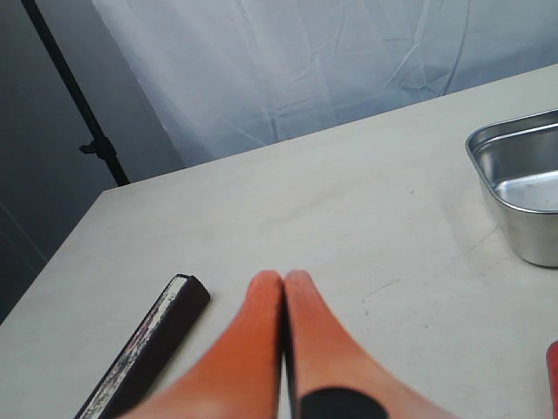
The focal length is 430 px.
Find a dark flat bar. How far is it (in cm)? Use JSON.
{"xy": [148, 345], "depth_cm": 36.6}
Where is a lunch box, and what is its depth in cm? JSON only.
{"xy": [523, 192], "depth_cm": 41.5}
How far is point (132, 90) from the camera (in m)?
0.764
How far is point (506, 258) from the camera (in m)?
0.356
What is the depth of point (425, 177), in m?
0.489
